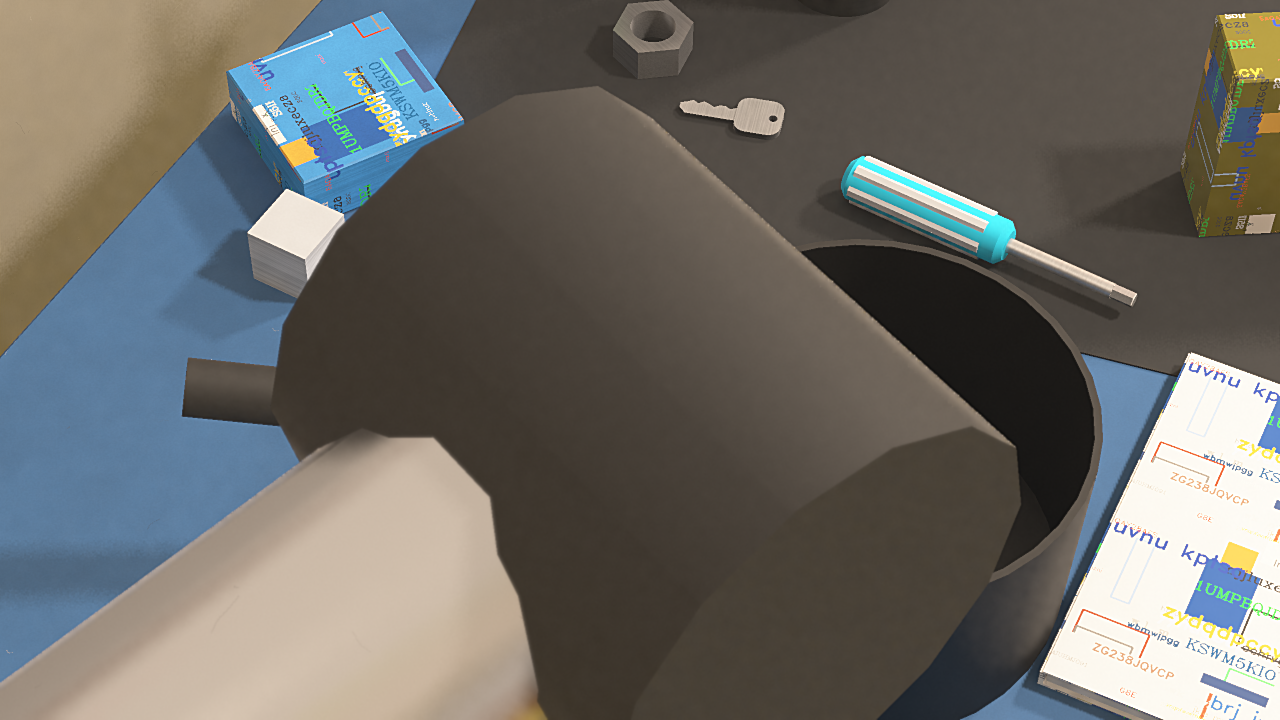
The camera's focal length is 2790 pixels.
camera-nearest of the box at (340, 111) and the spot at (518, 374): spot at (518, 374)
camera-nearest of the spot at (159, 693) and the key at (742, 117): spot at (159, 693)
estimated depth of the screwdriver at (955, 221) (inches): 47
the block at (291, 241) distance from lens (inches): 46
